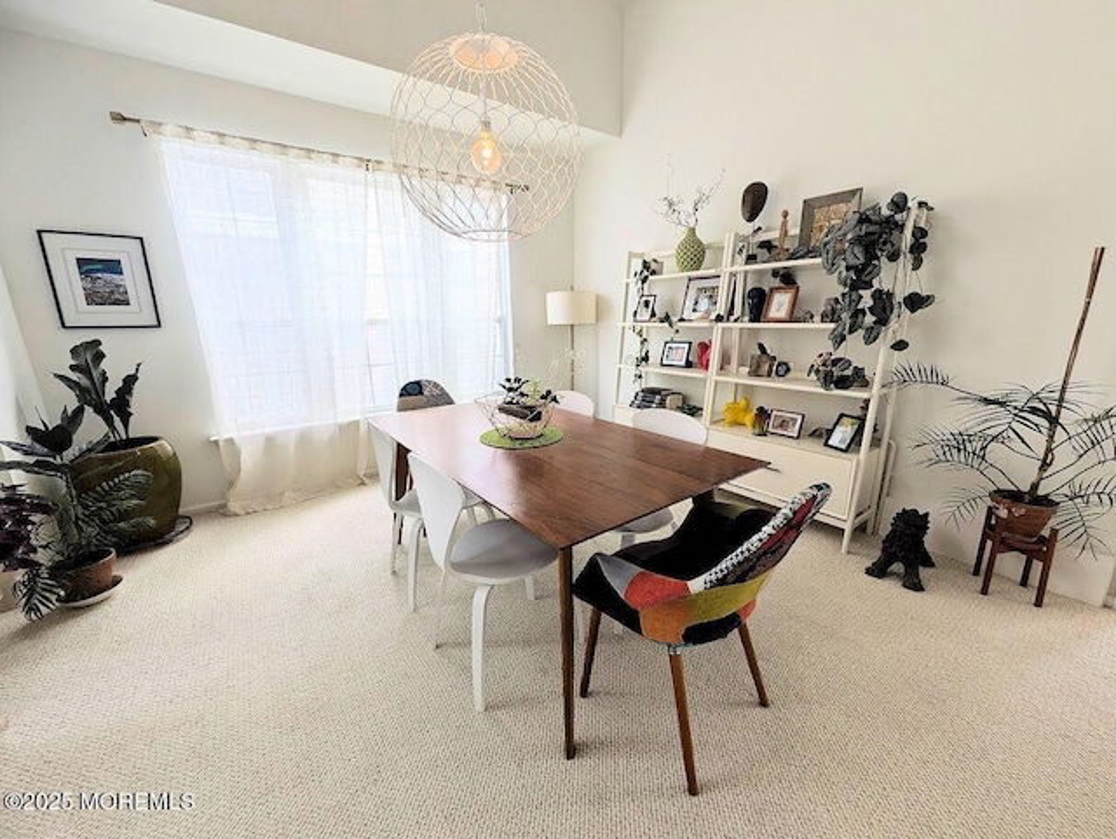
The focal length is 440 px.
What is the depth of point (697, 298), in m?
3.121
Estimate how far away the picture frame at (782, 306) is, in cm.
265.8
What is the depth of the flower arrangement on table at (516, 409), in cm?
198.0
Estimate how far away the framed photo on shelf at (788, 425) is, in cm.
266.8
